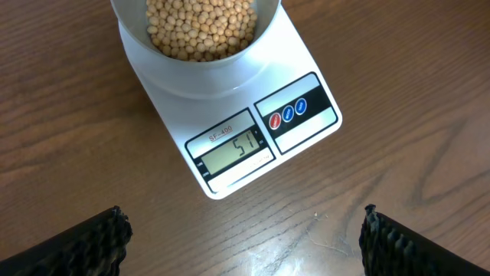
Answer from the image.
<question>How far should the hand move laterally to line up with the display at pixel x=242, y=145? Answer in centimetres. Return JSON. Count right as positive.</question>
<answer>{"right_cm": -0.4}</answer>
<question>With a tolerance of 3 centimeters, is the gripper pointed at the scale at pixel x=243, y=119? Return JSON.</question>
<answer>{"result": true}</answer>
<question>How far ahead of your fingertips is the display at pixel x=242, y=145, counting only the way the gripper faces? Answer in centimetres. Return JSON.</question>
<answer>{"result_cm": 13.3}</answer>
<question>How far does the hand have to reach forward to get level with the scale at pixel x=243, y=119? Answer in centimetres. Return JSON.</question>
<answer>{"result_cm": 14.3}</answer>
